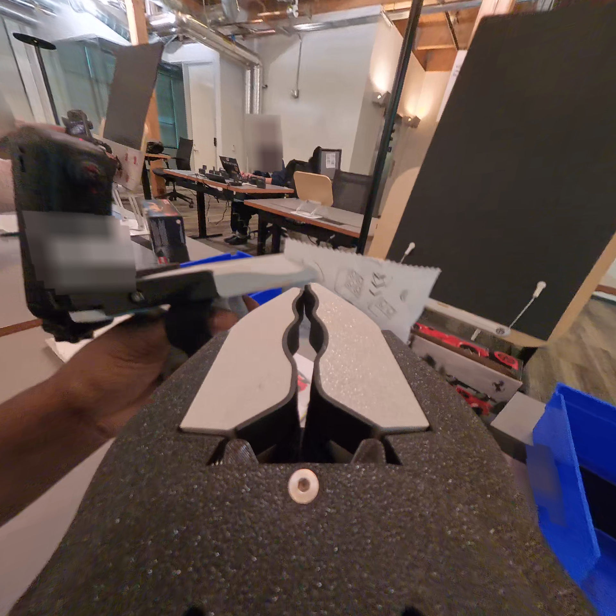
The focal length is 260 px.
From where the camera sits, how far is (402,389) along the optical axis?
73 mm

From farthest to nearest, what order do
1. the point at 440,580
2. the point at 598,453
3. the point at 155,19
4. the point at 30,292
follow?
the point at 155,19 > the point at 598,453 > the point at 30,292 > the point at 440,580

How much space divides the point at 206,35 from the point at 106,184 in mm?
5733

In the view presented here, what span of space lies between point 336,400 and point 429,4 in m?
5.143

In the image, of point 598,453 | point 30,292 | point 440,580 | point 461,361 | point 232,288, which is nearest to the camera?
point 440,580

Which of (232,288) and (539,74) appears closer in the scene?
(232,288)

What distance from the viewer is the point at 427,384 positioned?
7.5cm

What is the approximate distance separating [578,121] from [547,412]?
435 millimetres

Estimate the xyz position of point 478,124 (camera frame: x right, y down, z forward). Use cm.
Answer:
(27.9, -30.0, 42.3)

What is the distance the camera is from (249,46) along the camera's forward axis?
4.905 m

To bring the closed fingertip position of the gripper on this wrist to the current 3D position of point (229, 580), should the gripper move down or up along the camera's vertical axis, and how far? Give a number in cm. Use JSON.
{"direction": "down", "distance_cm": 5.1}

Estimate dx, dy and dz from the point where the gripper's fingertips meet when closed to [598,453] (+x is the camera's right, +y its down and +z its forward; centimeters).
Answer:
(46.6, 24.3, 27.0)

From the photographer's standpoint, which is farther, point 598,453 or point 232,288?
point 598,453

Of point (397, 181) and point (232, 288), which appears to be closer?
point (232, 288)

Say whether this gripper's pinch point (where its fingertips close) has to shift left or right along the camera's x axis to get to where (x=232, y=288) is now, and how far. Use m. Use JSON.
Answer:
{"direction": "left", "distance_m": 0.039}

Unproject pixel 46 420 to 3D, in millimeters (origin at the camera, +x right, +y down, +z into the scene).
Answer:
(-142, 61, 140)

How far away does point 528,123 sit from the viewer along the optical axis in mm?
391

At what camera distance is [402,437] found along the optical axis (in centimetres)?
6.2

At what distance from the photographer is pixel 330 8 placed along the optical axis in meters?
3.922

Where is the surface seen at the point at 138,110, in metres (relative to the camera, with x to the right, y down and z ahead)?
(-0.552, -0.643, 0.840)

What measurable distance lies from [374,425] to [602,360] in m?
3.132

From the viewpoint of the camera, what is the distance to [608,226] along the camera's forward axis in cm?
35.8

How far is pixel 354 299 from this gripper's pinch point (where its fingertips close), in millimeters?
33

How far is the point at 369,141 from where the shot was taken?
15.824 ft

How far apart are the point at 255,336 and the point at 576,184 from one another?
52.4 centimetres

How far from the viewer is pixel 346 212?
2.410 m

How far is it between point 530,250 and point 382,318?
396mm
